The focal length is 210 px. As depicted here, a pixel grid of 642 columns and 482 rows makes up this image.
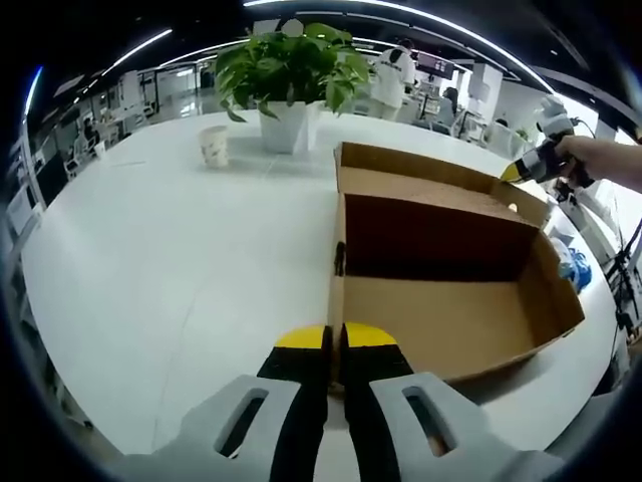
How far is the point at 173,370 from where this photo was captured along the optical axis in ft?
0.413

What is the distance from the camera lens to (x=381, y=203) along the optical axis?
18.5 cm

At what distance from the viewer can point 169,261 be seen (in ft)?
0.710

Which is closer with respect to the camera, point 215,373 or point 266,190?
point 215,373

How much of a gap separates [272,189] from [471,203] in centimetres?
31.6

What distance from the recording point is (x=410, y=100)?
8.151 ft

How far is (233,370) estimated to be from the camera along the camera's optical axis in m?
0.143

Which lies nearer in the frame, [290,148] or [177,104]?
[290,148]

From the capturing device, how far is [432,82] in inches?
98.95

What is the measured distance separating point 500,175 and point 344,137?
24.08 inches

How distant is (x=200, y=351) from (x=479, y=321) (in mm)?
293

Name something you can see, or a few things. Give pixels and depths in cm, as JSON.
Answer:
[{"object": "paper cup", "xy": [213, 147], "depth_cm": 36.1}, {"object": "potted plant", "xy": [286, 80], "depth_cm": 32.2}, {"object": "white table", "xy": [162, 261], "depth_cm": 21.4}, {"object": "lid", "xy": [421, 176], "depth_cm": 30.8}, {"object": "brown cardboard shoe box", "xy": [450, 311], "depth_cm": 19.3}]

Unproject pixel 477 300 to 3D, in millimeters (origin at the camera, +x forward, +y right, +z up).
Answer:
(203, 180, -83)

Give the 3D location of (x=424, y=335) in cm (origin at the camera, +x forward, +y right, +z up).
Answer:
(17.1, 9.0, -9.8)

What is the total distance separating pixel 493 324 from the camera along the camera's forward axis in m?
0.176

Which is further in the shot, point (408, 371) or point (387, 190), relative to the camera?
point (387, 190)

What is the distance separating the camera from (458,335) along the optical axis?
169 mm

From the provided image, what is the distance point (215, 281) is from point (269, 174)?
0.246 m
